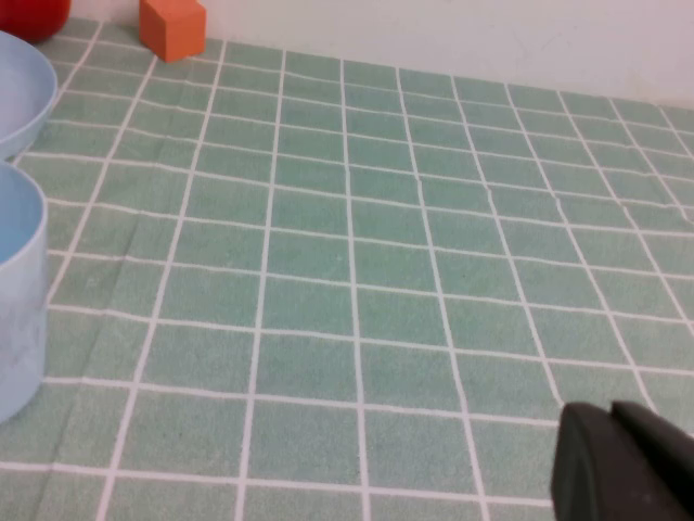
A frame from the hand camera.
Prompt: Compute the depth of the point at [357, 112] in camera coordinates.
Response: 513 mm

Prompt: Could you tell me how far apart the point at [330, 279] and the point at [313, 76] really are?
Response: 239 mm

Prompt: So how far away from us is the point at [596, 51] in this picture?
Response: 592 mm

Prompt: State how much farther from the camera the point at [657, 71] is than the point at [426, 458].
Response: 319 mm

